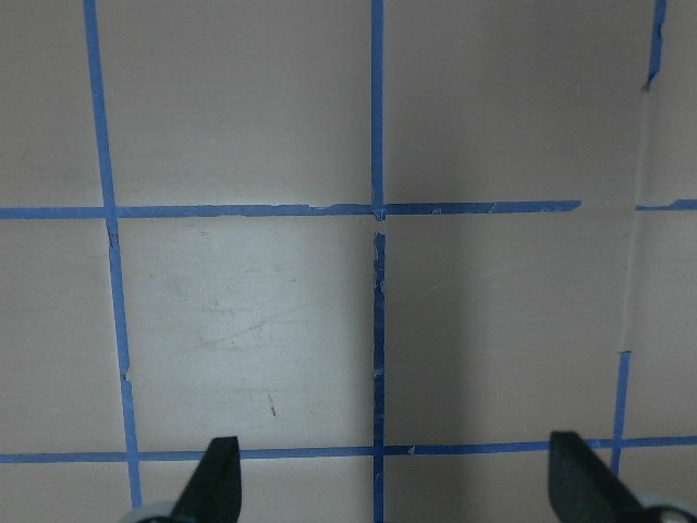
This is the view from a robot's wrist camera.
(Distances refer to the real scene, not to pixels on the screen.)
Question: How far is the spot at pixel <277, 425> away from the spot at pixel <440, 76>? A rough figure will do. Reply in plain English.
Answer: approx 36 centimeters

Question: Depth reading at the spot at pixel <467, 63>? A rough figure will do. Reply in plain English.
Answer: 44 centimeters, roughly.

Question: Tell me how far into the scene the spot at pixel <664, 205> sits, measured from the camera. A rough figure will do. Reply in plain English.
Answer: Looks like 47 centimeters.

Question: What's the range from the camera to the spot at pixel <136, 74>? A rough figure will do. Reply in plain English.
Answer: 43 centimeters or so.

